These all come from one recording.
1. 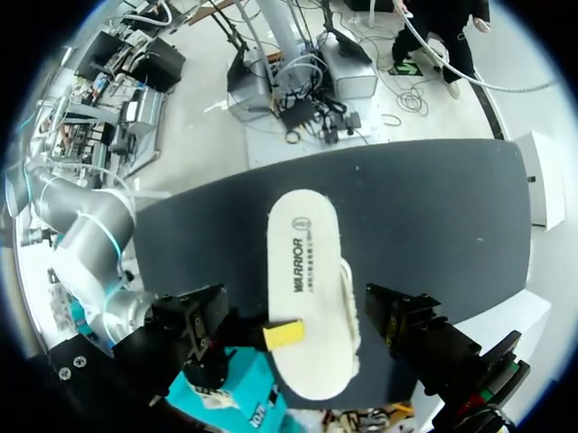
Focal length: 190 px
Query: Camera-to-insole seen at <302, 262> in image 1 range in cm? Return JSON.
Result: {"value_cm": 17.1}
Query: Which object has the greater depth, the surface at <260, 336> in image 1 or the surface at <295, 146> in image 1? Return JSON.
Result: {"value": "surface at <295, 146> in image 1"}
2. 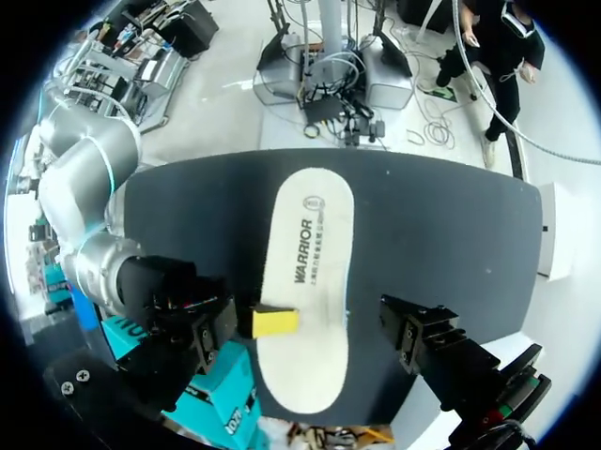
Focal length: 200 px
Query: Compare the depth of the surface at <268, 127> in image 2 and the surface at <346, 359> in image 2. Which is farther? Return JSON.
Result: {"value": "surface at <268, 127> in image 2"}
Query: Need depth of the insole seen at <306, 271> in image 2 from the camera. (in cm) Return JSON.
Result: {"value_cm": 15.7}
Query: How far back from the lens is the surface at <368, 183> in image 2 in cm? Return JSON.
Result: {"value_cm": 30.6}
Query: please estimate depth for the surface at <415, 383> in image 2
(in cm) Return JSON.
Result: {"value_cm": 31.0}
